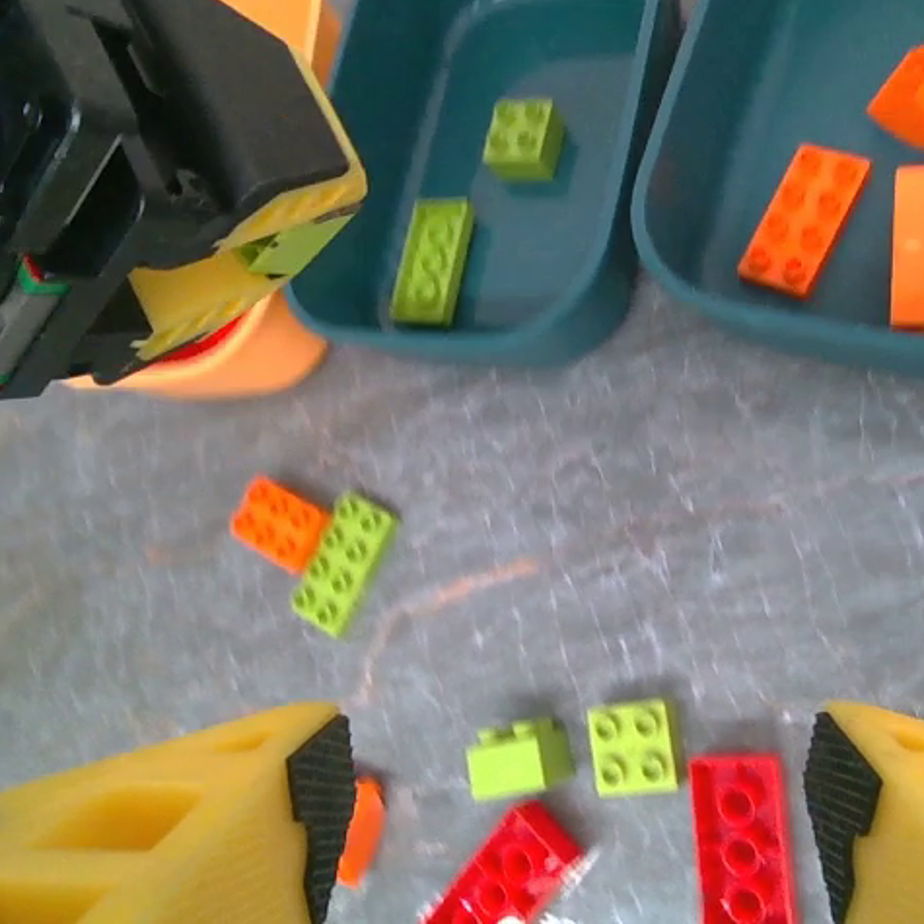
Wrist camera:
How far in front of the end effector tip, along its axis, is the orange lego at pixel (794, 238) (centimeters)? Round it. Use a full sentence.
The gripper's remaining advance to be level with the orange lego at pixel (794, 238) is 26cm.
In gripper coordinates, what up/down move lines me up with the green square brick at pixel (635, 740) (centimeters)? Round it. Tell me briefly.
Go 15cm down.
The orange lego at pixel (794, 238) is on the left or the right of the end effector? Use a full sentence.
To center on the orange lego at pixel (794, 238), the arm must translate right.
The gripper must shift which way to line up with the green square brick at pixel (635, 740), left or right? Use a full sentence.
Relative to my fingers, the green square brick at pixel (635, 740) is on my right.
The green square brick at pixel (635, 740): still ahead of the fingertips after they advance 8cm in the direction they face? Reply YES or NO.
YES
